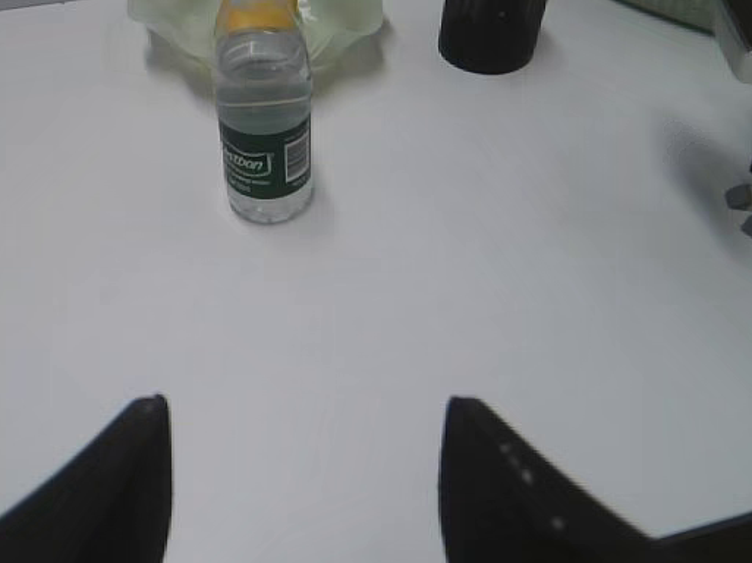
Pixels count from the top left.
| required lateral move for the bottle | Left. |
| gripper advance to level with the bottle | 31 centimetres. |
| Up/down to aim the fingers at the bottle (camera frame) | Up. |
